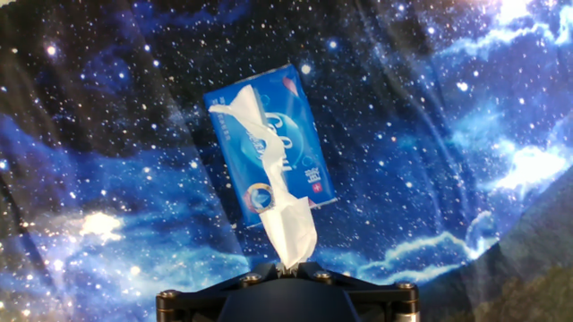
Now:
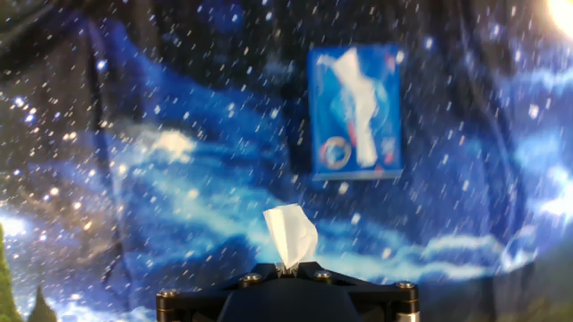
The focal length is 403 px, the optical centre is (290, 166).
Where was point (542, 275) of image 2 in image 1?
[509, 254]
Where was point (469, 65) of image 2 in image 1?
[380, 56]
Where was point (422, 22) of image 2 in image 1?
[319, 24]
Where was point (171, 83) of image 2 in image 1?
[78, 163]
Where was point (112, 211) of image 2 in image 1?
[62, 309]
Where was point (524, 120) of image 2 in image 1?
[455, 97]
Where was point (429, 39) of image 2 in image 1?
[331, 40]
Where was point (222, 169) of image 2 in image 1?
[157, 237]
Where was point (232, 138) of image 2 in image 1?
[157, 203]
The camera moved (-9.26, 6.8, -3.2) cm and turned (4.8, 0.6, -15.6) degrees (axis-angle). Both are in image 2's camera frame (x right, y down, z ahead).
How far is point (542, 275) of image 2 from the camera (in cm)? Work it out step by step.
Same point in image 1: (509, 254)
Lens distortion: small
Without the rotation = (509, 254) rotated by (-4.8, -0.6, 15.6) degrees = (473, 346)
Disparity in y = 346 − 275 = 71 px
Pixels from centre = 346 − 166 = 180 px
Depth = (focal length × move down − pixels from centre × move ahead) ÷ disparity = (403 × 6.8 − 180 × (-3.2)) ÷ 71 = (2740.4 − (-576)) ÷ 71 = 3316.4 ÷ 71 = 46.7 cm
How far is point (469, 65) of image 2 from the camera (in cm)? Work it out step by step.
Same point in image 1: (380, 56)
Lens distortion: small
Without the rotation = (380, 56) rotated by (-4.8, -0.6, 15.6) degrees = (395, 118)
Disparity in x = 395 − 469 = -74 px
Pixels from centre = 395 − 290 = 105 px
Depth = (focal length × move right − pixels from centre × move ahead) ÷ disparity = (403 × (-9.26) − 105 × (-3.2)) ÷ (-74) = (-3731.78 − (-336)) ÷ (-74) = -3395.78 ÷ (-74) = 45.9 cm
